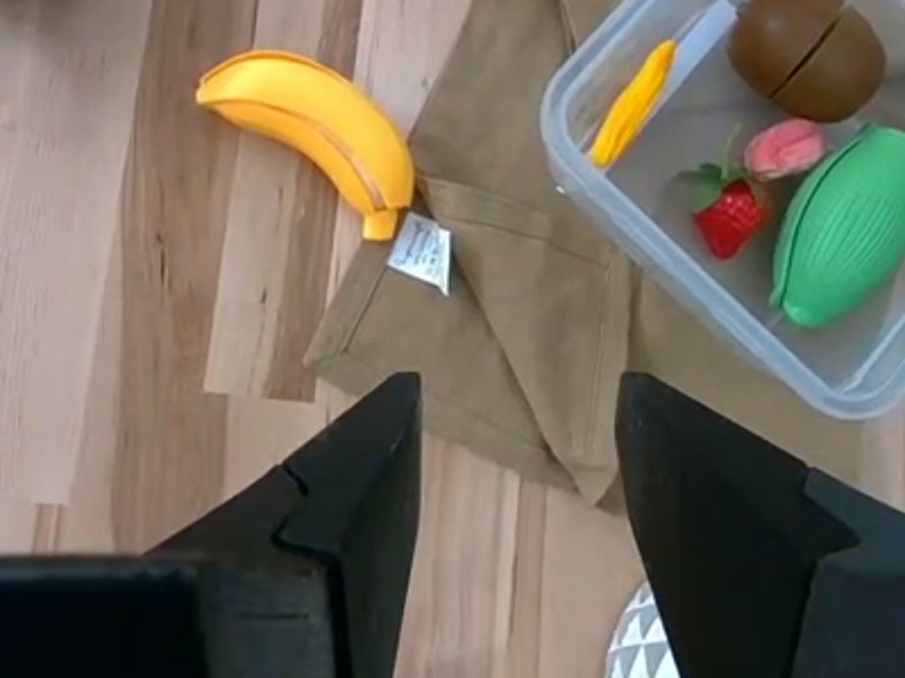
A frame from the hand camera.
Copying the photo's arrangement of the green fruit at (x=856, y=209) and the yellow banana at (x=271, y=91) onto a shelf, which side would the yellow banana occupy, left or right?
left
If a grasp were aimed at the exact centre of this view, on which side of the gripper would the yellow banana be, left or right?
left
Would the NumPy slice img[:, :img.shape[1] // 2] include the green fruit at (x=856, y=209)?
no
